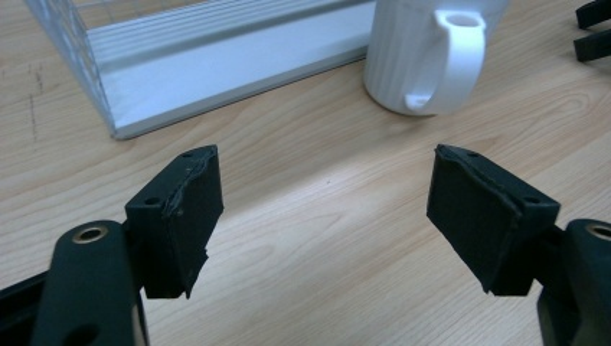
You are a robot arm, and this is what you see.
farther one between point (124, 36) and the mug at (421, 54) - Point (124, 36).
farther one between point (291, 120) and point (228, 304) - Point (291, 120).
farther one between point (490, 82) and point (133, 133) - Point (490, 82).
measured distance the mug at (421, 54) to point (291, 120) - 106 millimeters.
